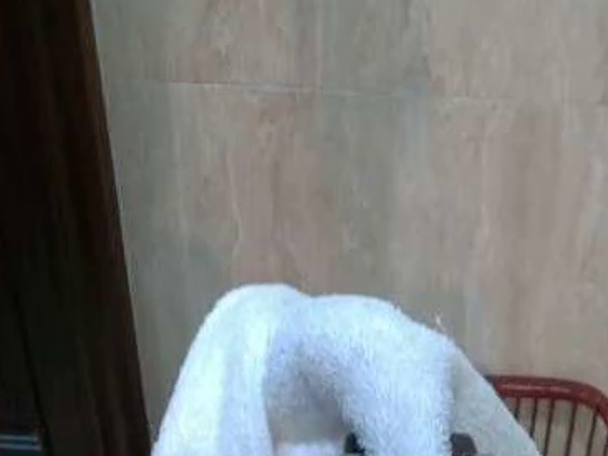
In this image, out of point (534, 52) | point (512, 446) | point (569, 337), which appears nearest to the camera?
point (512, 446)

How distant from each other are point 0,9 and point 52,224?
20.2 cm

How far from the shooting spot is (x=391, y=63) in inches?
17.32

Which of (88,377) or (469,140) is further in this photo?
(88,377)

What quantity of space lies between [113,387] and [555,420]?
428 millimetres

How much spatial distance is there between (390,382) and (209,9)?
0.33 meters

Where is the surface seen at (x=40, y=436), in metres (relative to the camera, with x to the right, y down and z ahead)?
(-0.350, 0.212, 0.760)

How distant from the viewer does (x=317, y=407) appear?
0.661 feet

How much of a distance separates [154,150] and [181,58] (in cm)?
6.5

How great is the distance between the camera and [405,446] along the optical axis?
170mm

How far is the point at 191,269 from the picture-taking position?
1.724 feet

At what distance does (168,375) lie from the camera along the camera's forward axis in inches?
22.08

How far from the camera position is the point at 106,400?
1.754ft

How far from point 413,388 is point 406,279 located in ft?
1.03

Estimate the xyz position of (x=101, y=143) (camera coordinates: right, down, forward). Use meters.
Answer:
(-0.162, -0.051, 0.470)

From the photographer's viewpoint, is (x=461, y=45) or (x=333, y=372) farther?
(x=461, y=45)

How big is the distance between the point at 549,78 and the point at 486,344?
0.631 feet

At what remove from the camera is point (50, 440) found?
29.92 inches

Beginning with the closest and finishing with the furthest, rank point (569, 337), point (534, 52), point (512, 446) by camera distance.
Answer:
point (512, 446) → point (534, 52) → point (569, 337)

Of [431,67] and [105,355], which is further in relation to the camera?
[105,355]

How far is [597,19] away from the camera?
0.40m

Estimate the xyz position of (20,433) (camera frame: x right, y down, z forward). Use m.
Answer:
(-0.376, 0.209, 0.764)

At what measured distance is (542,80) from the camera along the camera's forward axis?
1.381 ft
